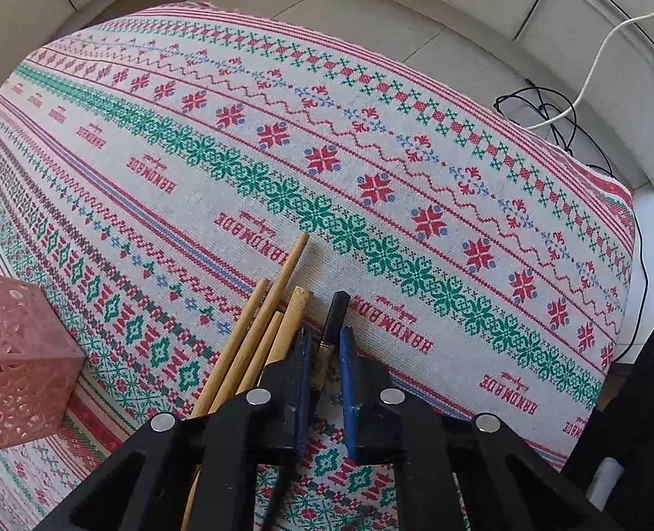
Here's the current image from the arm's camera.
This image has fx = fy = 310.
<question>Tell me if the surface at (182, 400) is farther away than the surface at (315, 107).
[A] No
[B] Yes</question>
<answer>A</answer>
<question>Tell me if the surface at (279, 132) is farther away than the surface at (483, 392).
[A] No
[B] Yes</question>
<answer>B</answer>
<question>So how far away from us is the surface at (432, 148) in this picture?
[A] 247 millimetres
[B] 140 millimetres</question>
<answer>B</answer>
